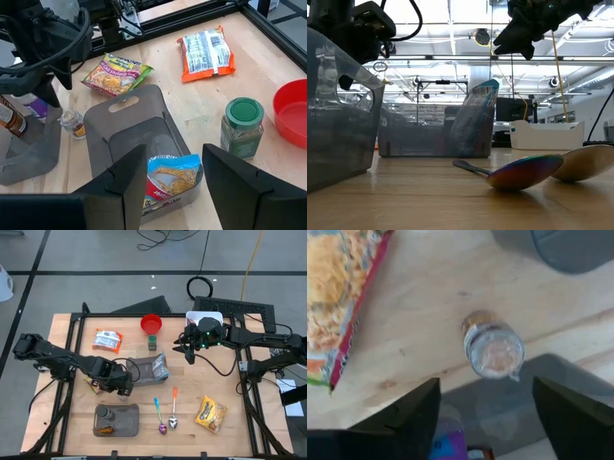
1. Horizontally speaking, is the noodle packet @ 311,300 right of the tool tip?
nope
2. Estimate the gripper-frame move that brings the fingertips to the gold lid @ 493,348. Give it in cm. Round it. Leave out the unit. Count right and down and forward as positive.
[1, -1, 3]
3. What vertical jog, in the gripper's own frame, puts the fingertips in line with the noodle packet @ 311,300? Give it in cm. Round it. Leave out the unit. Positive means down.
-4
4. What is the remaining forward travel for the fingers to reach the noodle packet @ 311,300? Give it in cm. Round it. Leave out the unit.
2
